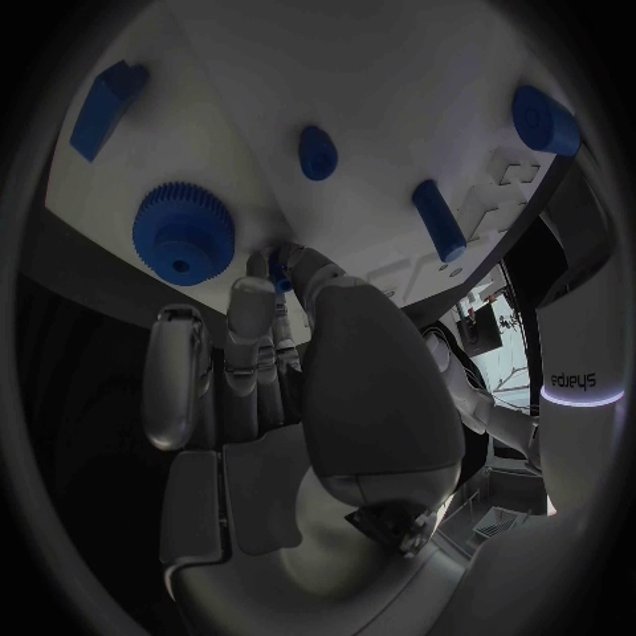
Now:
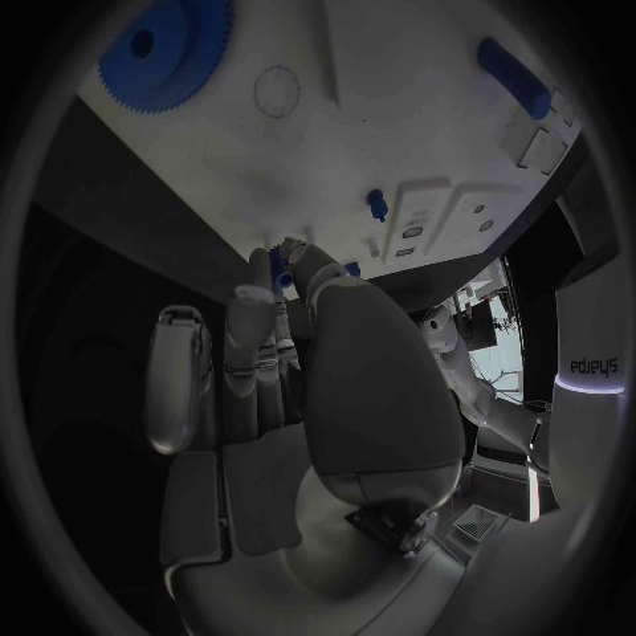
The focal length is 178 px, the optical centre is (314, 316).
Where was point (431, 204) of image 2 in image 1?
[397, 277]
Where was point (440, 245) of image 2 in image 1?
[417, 291]
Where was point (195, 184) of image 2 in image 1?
[220, 298]
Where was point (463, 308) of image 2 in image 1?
[466, 313]
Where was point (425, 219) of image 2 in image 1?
[396, 284]
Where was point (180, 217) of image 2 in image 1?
[209, 312]
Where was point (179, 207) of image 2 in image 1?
[208, 307]
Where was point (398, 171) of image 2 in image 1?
[365, 265]
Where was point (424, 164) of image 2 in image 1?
[386, 256]
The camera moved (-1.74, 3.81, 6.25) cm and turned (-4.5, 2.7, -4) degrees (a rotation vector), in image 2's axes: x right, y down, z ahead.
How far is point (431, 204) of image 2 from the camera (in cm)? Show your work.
In image 1: (397, 277)
Lens distortion: too large to triangulate
Estimated depth ~ 13.3 cm
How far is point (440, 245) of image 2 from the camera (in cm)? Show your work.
In image 1: (417, 291)
Lens distortion: too large to triangulate
Estimated depth ~ 20.7 cm
